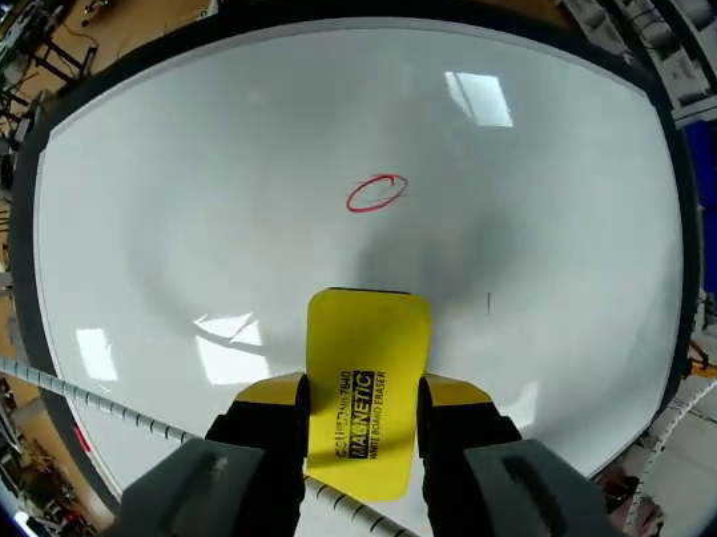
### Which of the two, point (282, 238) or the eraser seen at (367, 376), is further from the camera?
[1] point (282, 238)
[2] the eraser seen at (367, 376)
1

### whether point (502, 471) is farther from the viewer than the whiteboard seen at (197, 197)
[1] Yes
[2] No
2

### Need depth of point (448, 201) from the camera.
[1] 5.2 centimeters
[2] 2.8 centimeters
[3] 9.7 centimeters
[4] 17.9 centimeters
4

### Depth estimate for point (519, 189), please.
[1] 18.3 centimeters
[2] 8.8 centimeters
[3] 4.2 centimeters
1

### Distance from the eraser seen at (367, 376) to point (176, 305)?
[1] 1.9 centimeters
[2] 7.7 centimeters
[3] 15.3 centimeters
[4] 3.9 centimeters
3

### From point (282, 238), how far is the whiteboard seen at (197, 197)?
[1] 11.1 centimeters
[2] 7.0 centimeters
2

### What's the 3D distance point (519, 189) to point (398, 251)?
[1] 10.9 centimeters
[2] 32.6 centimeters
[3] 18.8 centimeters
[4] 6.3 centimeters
1

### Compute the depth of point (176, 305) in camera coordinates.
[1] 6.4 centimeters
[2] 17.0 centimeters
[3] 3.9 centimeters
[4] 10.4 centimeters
2

